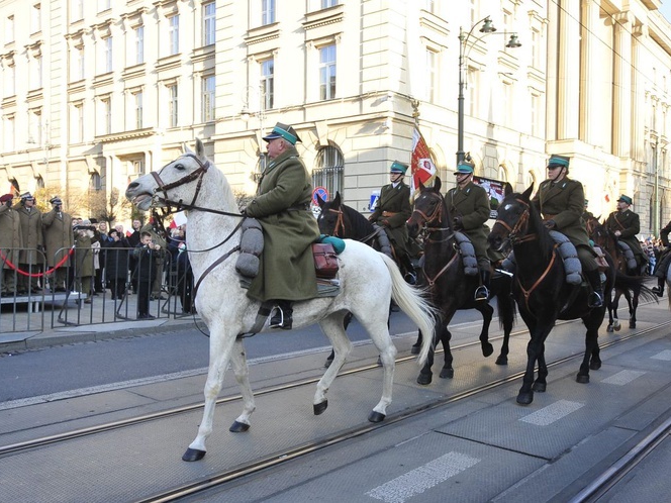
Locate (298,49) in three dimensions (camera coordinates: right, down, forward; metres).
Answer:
(-1.64, -9.00, 27.38)

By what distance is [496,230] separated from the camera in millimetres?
6692

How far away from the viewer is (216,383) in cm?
505

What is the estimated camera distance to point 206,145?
3176 centimetres

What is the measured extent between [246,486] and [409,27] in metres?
24.0

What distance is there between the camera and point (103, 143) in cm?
3656

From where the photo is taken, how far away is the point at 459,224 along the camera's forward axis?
8.81 m

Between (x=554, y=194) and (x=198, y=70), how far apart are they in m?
27.6

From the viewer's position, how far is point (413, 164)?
60.0 feet

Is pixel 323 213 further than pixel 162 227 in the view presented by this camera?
Yes

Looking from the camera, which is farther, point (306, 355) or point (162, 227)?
point (306, 355)

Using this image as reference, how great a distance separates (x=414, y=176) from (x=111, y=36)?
1022 inches

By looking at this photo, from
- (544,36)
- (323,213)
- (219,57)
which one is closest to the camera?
(323,213)

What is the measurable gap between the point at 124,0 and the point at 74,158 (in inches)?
403

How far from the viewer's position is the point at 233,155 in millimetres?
29787

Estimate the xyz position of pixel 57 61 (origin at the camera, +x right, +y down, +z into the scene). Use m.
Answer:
(-18.08, -12.37, 40.06)

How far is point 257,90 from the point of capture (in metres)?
28.9

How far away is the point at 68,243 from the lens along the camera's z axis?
14.3 metres

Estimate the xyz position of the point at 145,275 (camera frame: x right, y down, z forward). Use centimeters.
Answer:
(-402, 50, 1300)

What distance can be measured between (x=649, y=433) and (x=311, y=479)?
3308 millimetres

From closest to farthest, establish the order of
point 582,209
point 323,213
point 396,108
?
point 582,209, point 323,213, point 396,108

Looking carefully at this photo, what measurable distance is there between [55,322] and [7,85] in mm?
39216

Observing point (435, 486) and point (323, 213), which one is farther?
point (323, 213)
